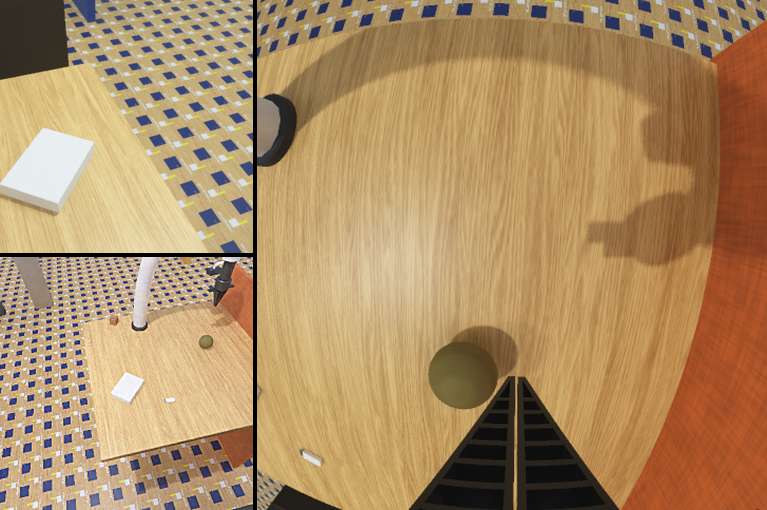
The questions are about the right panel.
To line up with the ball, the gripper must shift left.
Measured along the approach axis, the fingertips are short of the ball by 11 centimetres.
